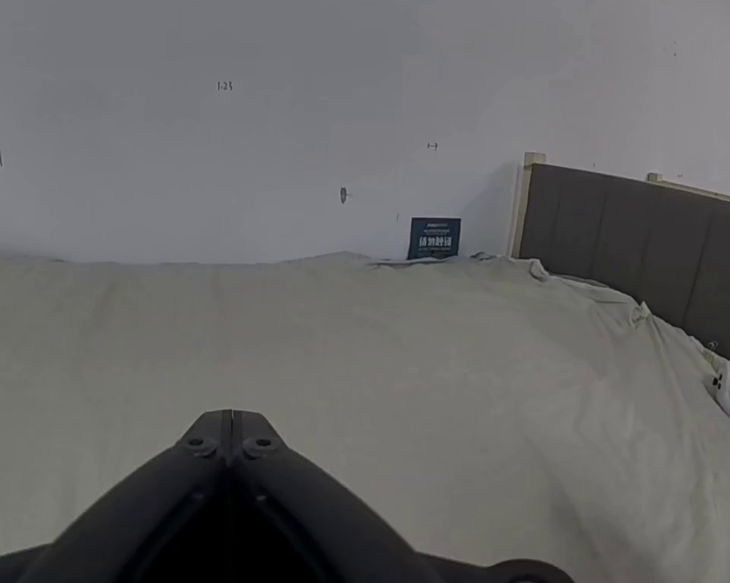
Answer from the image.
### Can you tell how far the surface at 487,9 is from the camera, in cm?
116.6

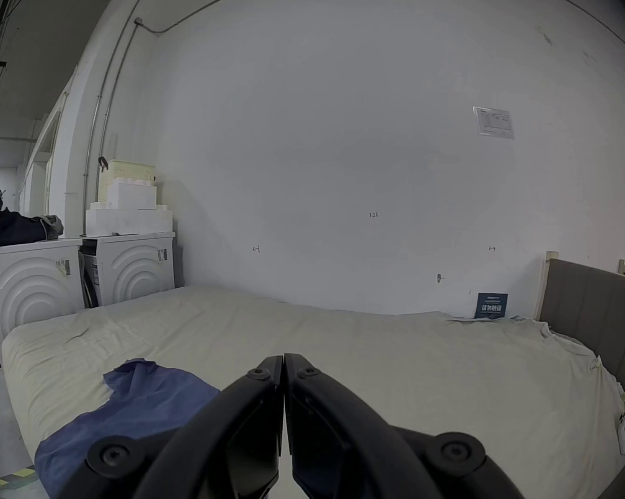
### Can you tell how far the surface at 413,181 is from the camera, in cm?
105.7

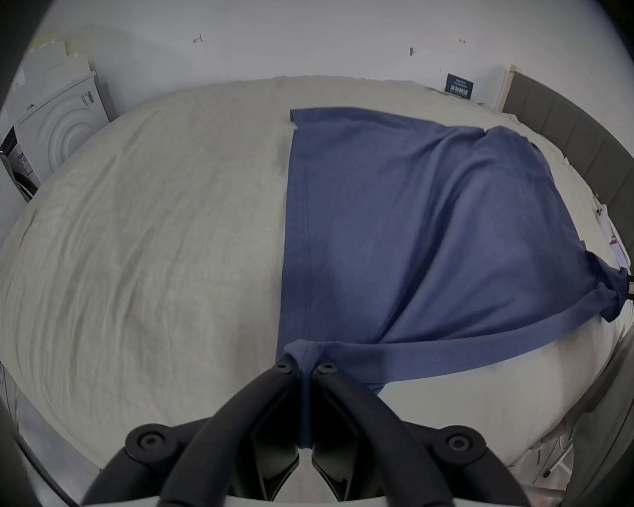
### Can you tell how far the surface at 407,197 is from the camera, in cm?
21.8

